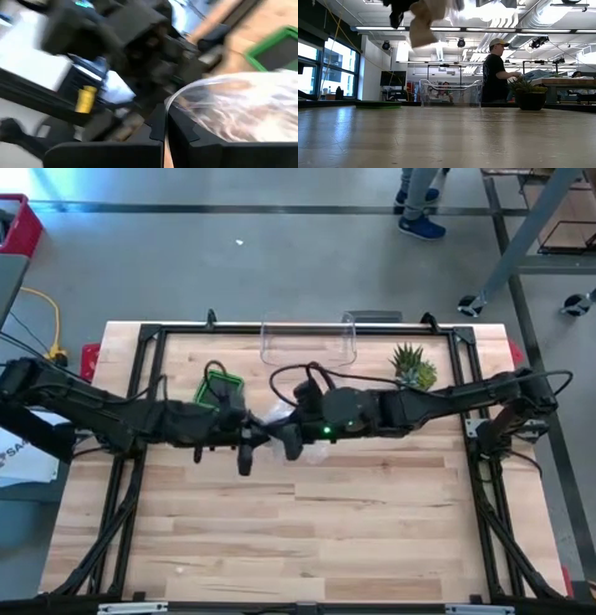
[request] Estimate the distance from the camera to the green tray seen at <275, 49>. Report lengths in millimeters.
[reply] About 365mm
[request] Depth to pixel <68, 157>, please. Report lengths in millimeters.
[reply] About 36mm
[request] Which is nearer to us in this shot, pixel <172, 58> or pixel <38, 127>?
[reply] Pixel <172, 58>
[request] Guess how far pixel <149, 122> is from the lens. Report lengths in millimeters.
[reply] About 77mm
